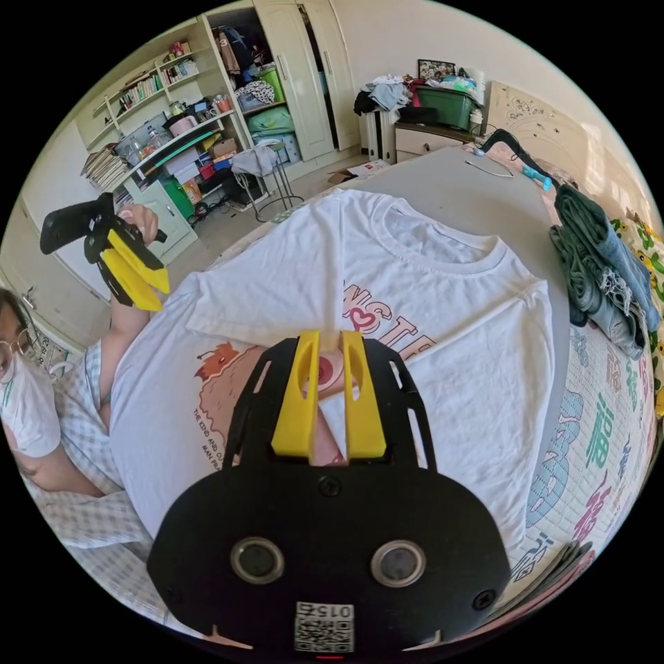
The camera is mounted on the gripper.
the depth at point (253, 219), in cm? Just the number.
139.2
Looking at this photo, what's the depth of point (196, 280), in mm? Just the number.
278
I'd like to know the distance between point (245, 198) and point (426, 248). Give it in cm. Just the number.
193.1
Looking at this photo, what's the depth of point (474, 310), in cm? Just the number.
18.6
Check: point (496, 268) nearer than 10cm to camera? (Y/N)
N
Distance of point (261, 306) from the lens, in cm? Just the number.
23.2
